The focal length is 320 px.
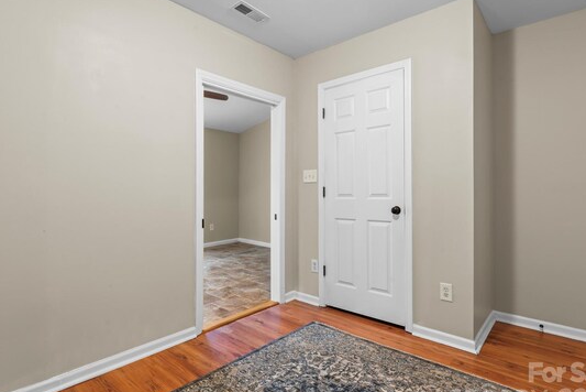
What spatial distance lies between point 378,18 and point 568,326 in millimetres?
2908

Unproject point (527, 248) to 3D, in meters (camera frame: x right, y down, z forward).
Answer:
(2.01, 0.45, 2.73)

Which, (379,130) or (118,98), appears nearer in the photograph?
(118,98)

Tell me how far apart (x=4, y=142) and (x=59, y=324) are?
41.6 inches

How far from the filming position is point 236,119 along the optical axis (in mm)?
6524

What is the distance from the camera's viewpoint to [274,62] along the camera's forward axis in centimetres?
315

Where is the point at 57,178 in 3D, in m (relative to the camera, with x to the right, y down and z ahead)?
(-1.37, -0.10, 1.82)

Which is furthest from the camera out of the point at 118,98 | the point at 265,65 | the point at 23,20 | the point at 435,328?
the point at 265,65

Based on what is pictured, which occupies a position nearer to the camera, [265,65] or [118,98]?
[118,98]

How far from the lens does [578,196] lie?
250 centimetres

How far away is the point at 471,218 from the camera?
2301 millimetres

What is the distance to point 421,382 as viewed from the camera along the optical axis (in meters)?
1.90

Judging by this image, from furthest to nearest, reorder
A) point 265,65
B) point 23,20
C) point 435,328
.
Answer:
1. point 265,65
2. point 435,328
3. point 23,20

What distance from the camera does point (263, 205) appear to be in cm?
687

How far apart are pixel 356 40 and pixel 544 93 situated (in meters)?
1.63

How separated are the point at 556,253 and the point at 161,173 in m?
3.20

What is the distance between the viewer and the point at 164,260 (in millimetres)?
2320

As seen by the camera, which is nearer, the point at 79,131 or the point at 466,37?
the point at 79,131

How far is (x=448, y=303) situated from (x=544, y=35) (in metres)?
2.34

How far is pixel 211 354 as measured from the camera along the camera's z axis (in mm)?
2254

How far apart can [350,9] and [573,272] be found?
8.96 feet

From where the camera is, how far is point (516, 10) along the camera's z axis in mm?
2456

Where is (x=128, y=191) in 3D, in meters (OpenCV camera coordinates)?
(-1.11, -0.04, 2.12)
